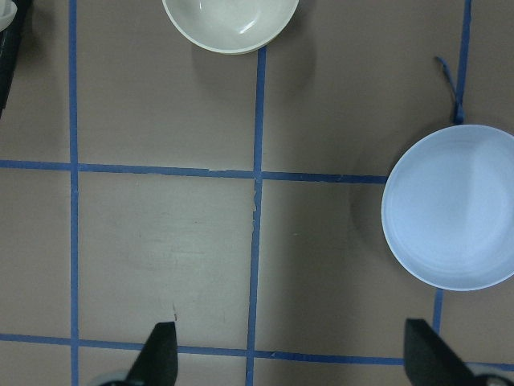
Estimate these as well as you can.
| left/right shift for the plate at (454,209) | Right 23 centimetres. |
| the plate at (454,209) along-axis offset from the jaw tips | 31 centimetres. |
